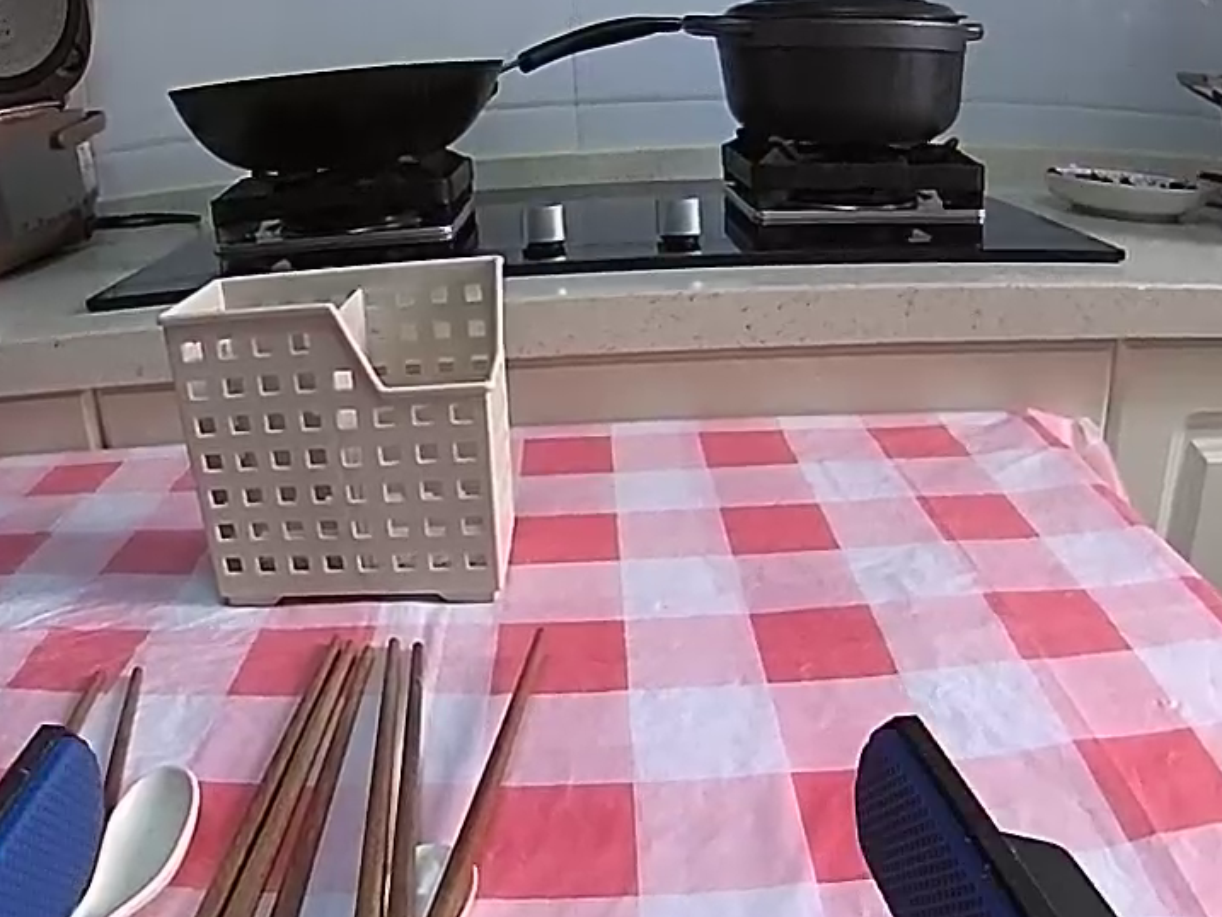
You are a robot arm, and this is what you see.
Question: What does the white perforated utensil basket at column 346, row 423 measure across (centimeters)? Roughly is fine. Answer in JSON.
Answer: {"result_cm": 15}

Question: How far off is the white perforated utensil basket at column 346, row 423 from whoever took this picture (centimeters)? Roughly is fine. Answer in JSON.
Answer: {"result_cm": 47}

